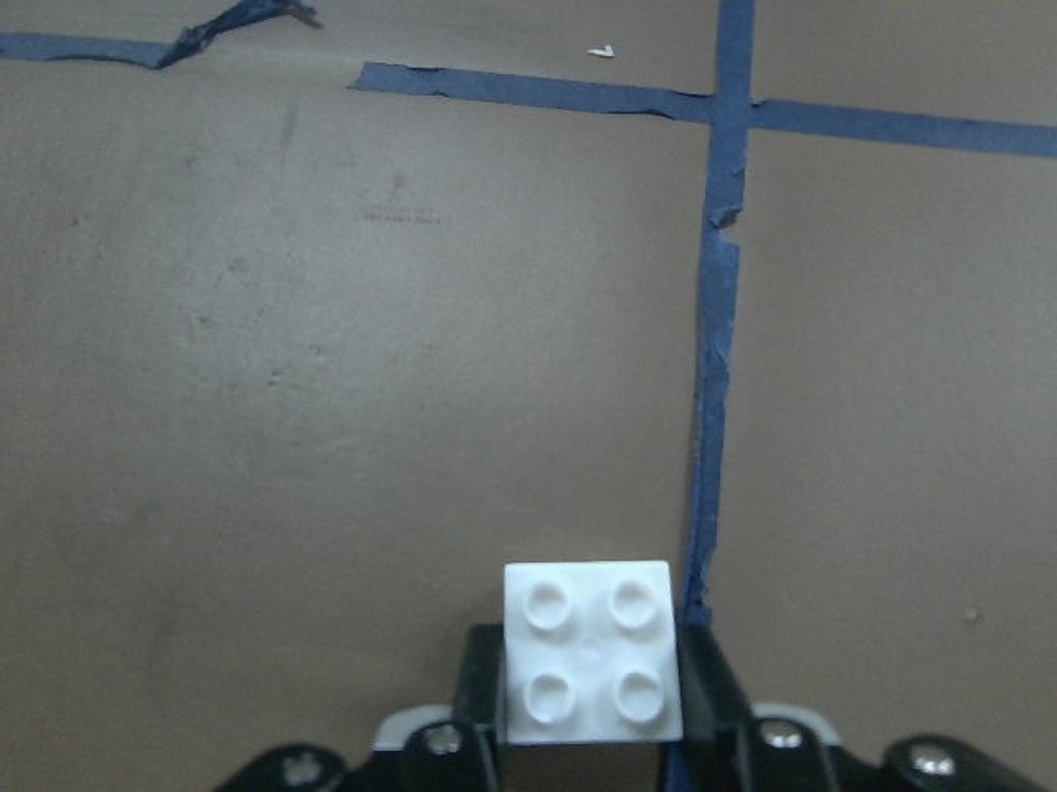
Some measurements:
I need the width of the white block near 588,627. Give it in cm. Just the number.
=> 3.1
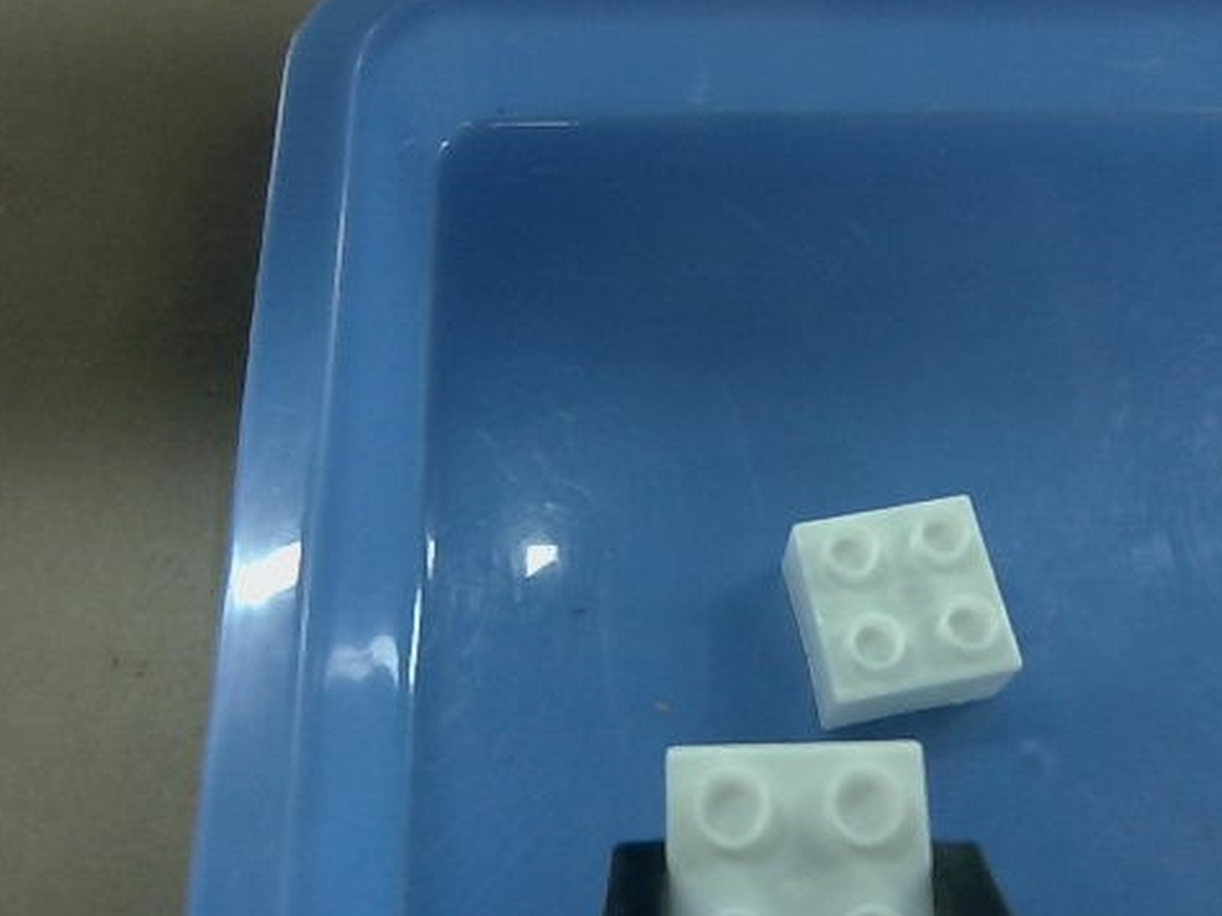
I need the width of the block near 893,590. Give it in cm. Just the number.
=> 3.4
